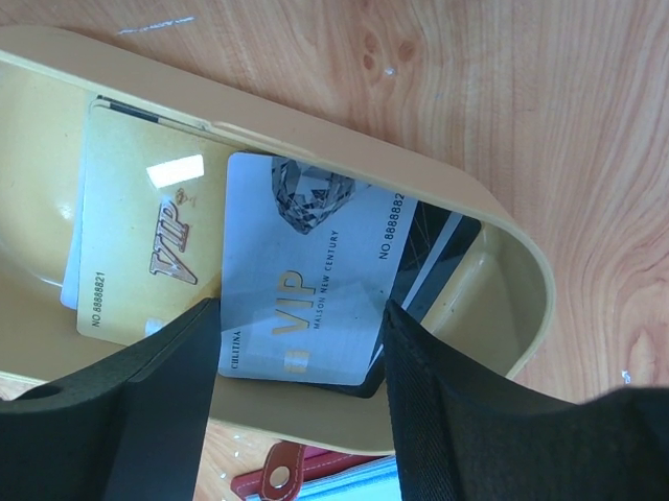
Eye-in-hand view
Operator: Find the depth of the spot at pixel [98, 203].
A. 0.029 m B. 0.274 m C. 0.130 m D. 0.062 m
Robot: C. 0.130 m
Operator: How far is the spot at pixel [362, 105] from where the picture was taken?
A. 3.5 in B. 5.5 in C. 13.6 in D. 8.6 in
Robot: B. 5.5 in
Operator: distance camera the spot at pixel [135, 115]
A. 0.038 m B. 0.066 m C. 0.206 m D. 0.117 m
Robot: D. 0.117 m
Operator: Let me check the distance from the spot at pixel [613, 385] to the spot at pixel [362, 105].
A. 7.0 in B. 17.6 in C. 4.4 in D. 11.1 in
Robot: A. 7.0 in
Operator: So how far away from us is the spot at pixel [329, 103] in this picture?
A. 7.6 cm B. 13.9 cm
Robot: B. 13.9 cm
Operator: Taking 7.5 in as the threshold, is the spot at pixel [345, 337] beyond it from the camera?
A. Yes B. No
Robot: B. No
